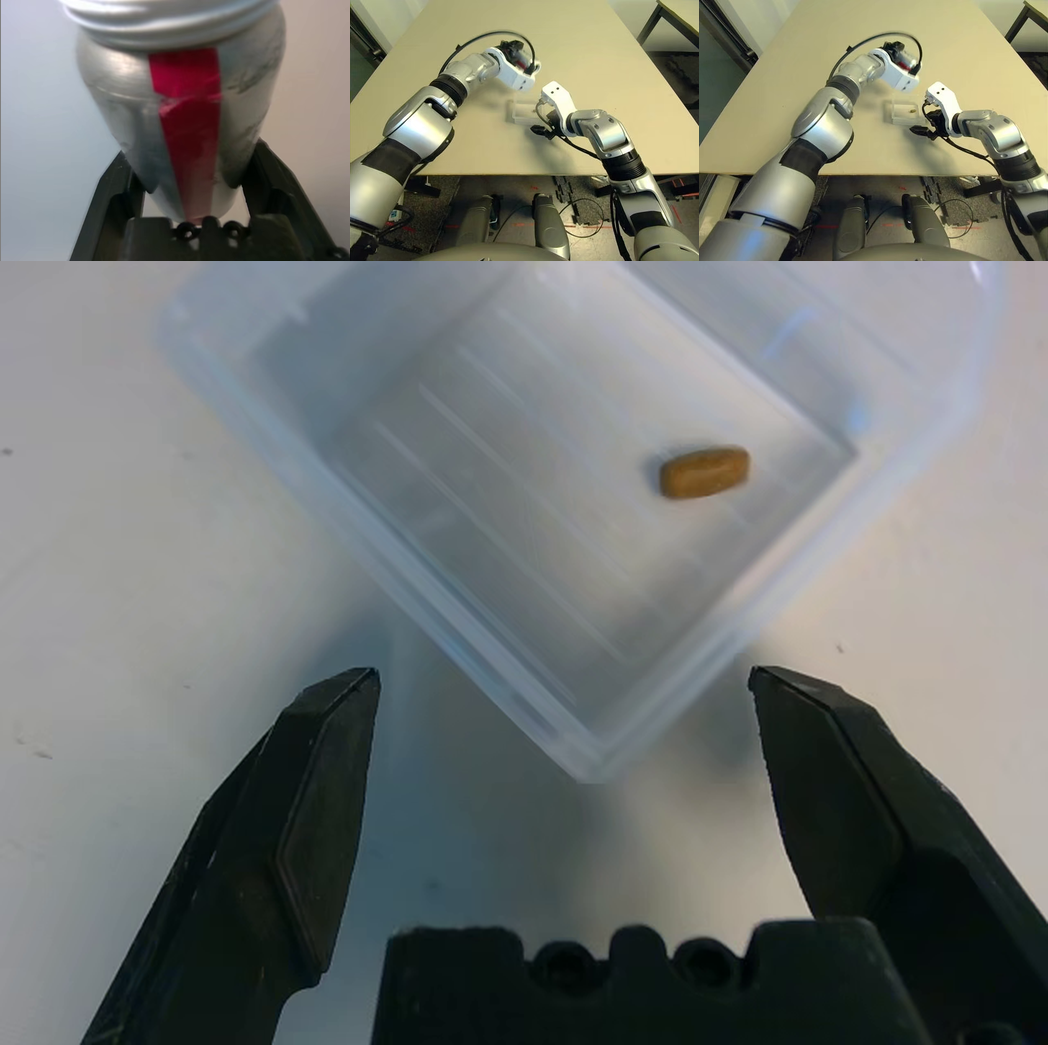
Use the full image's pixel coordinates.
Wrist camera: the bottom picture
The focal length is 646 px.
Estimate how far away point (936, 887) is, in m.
0.075
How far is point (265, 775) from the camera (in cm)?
9.0
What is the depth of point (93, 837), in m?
0.138
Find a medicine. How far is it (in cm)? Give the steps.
Position in the image: (708, 471)
Endpoints: (653, 482), (751, 463)
Size in pixels = √((751 − 653)² + (482 − 463)²) = 100 px
Real size ≈ 2.2 cm
Depth = focal length × real size ÷ size in pixels = 646 × 2.2 ÷ 100 = 14.2 cm
